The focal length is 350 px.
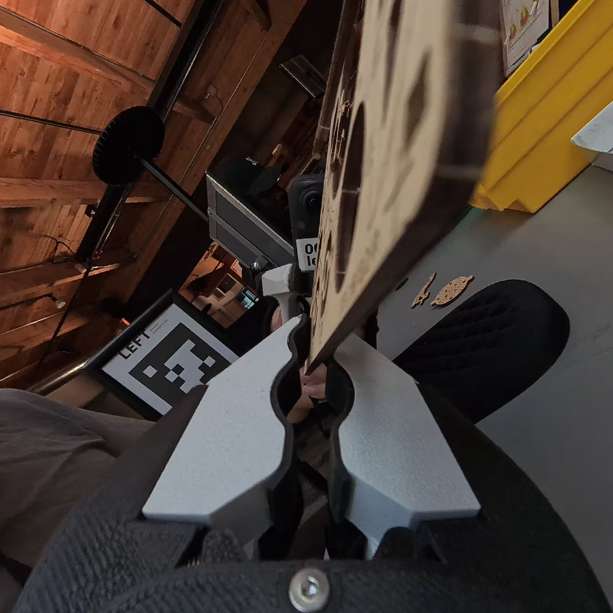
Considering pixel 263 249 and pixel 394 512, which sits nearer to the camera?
pixel 394 512

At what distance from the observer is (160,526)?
5.8 centimetres

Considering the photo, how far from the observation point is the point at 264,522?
2.65 inches

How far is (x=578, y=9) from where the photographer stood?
1.494 ft

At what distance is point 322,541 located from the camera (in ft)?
0.918

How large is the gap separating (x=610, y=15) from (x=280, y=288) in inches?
14.09

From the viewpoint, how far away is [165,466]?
0.070 m

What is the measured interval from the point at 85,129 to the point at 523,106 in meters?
4.289

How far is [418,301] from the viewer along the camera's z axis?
460 millimetres

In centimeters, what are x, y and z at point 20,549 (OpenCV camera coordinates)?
(-19.3, 16.6, 22.2)

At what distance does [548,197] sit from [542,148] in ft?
0.150

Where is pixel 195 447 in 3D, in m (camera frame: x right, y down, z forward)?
(-0.025, 0.032, 0.074)

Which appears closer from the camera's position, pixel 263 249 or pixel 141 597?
pixel 141 597

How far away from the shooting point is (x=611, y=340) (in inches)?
6.42

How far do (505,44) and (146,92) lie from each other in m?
3.521

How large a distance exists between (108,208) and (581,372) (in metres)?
4.735

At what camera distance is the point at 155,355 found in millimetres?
724

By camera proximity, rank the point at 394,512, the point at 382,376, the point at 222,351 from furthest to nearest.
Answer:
the point at 222,351
the point at 382,376
the point at 394,512

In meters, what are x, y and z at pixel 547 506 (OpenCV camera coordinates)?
(0.045, 0.038, 0.060)

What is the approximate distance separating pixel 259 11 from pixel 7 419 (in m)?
5.107

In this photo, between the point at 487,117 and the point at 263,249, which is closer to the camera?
the point at 487,117

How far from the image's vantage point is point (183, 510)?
0.061 m

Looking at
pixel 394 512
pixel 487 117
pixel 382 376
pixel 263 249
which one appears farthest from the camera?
pixel 263 249
